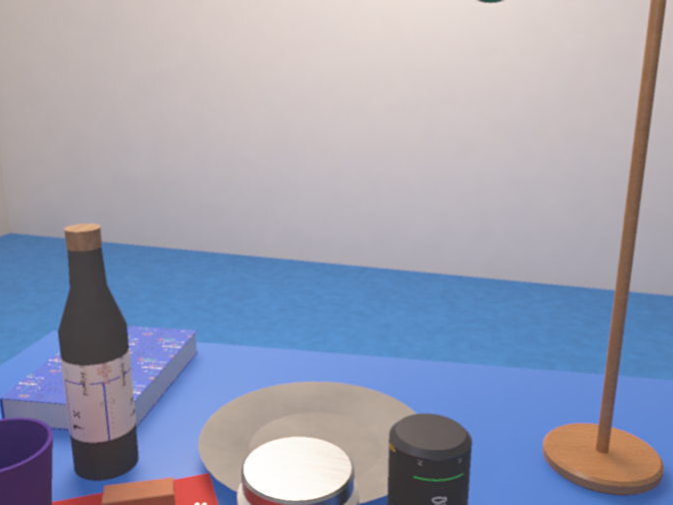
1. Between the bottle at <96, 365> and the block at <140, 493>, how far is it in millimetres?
About 115 millimetres.
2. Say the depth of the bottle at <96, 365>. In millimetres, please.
About 562 millimetres.
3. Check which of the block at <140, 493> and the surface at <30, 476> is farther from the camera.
The block at <140, 493>.
